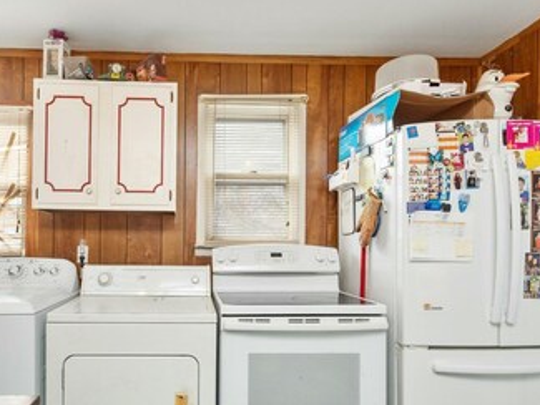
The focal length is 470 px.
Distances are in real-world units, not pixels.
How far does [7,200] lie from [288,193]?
1762mm

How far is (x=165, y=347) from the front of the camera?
192 cm

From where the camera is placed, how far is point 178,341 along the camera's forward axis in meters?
1.94

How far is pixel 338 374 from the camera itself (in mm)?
2114

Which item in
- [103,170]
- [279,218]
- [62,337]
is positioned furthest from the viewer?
[279,218]

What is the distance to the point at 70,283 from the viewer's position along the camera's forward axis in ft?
8.34

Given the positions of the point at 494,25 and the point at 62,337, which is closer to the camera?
the point at 62,337

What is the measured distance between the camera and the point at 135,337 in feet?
6.22

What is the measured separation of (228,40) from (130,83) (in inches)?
25.2

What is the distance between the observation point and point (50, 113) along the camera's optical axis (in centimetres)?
252

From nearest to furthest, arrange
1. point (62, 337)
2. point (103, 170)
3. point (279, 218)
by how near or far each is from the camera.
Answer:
point (62, 337) → point (103, 170) → point (279, 218)

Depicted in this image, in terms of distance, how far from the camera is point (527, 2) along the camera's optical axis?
2680 millimetres

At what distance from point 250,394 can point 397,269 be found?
88 cm

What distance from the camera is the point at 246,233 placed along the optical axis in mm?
3003

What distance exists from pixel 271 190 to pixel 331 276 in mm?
684

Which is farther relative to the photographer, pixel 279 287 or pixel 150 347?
pixel 279 287

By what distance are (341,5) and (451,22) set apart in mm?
675

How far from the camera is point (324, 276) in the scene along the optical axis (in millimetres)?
2760

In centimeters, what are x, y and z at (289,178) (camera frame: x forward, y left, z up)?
(308, -10, 14)

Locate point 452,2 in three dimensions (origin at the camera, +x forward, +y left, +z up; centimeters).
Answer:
(263, -88, 99)

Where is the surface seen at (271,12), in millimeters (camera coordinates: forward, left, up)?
(2572, 14, 977)

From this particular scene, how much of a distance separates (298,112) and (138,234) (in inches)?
50.2

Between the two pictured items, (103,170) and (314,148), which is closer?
(103,170)
